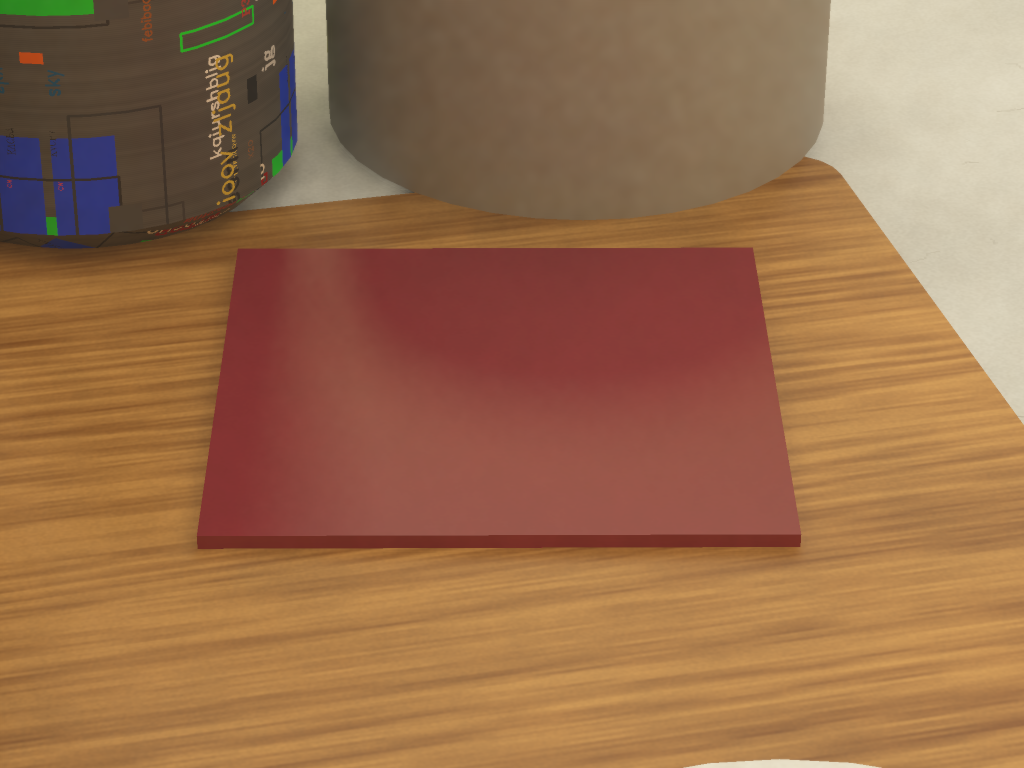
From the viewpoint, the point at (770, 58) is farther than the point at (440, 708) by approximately 130 mm.
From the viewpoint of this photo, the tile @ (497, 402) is 504 mm away.
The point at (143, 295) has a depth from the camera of 540 mm.
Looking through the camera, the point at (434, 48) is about 557 mm away.
